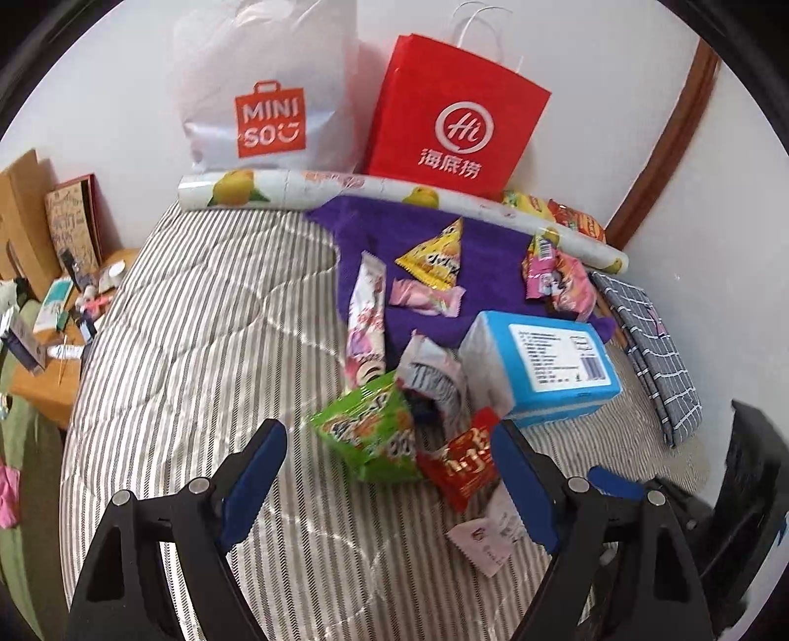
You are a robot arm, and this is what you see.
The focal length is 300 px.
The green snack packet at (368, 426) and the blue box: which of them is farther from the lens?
the blue box
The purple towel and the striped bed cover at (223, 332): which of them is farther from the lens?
the purple towel
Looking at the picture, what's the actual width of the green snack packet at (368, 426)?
0.052 metres
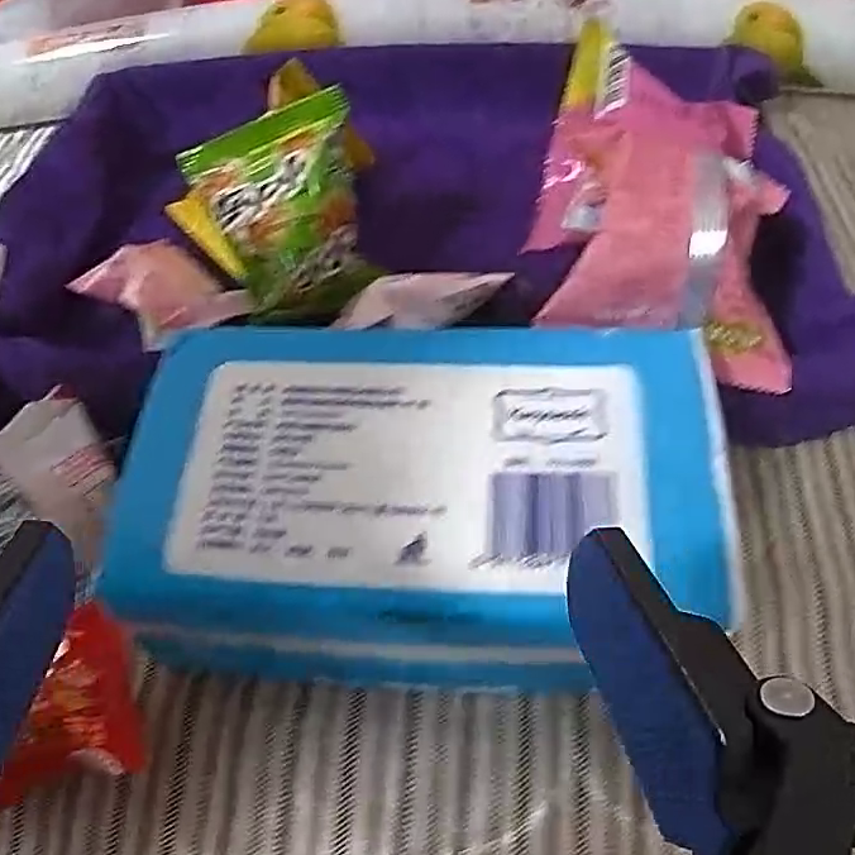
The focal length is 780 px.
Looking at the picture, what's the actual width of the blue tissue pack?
0.096 metres
